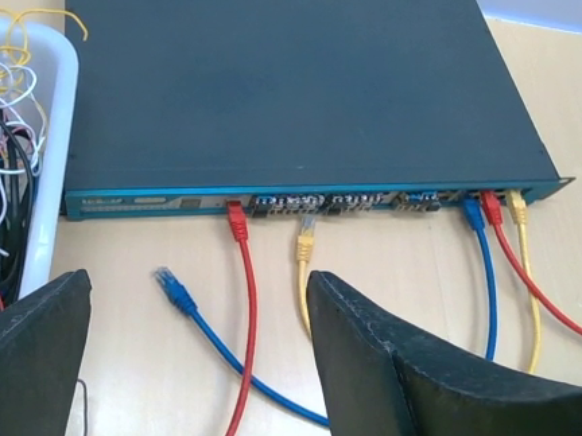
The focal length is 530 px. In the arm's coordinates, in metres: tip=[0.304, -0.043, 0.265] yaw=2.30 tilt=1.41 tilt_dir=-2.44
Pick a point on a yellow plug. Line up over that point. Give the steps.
Yellow plug: pixel (306, 232)
Spot straight below the gripper: (149, 423)
Gap right in the image ≈ 0.121 m
Gap up in the image ≈ 0.152 m
Image right, in the arm's axes = (cos(yaw), sin(yaw)) = (cos(2.30), sin(2.30)) = (-0.666, 0.746)
Image up, in the arm's axes = (-sin(yaw), cos(yaw)) = (-0.746, -0.666)
Move = gap right * image right + gap up * image up = 0.121 * (-0.666, 0.746) + 0.152 * (-0.746, -0.666) = (-0.194, -0.011) m
Target = tip + move = (0.304, -0.043) + (-0.194, -0.011) = (0.110, -0.054) m
Length of the move = sqrt((-0.194)^2 + (-0.011)^2) = 0.194 m
Lined up to begin with (within 0.02 m)? 0.194 >= 0.02, so no
